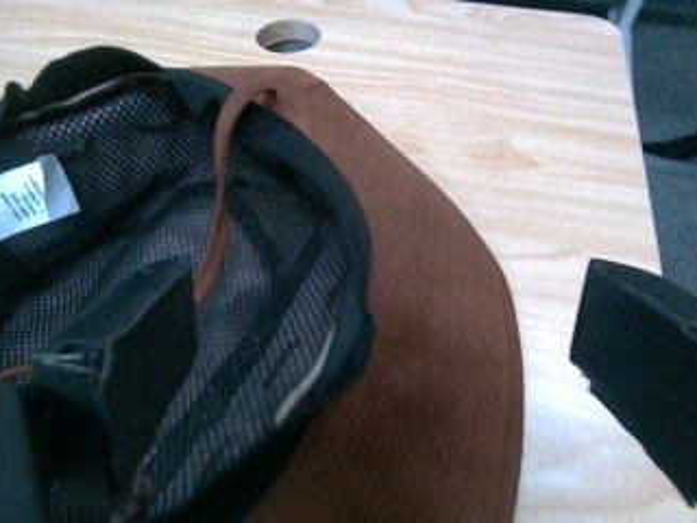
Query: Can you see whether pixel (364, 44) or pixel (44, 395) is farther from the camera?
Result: Pixel (364, 44)
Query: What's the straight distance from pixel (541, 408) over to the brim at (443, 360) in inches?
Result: 1.8 inches
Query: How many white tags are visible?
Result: There is one white tag.
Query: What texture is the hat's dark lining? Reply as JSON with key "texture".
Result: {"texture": "mesh"}
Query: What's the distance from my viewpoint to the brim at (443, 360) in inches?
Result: 7.9 inches
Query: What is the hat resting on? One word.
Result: Table
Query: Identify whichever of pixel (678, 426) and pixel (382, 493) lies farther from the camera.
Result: Pixel (382, 493)
